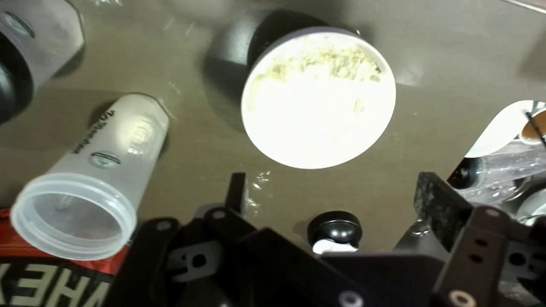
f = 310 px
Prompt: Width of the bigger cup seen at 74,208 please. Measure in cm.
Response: 8.8cm

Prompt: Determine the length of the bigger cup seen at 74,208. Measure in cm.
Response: 18.3cm

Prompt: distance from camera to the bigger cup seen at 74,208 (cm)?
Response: 30.3cm

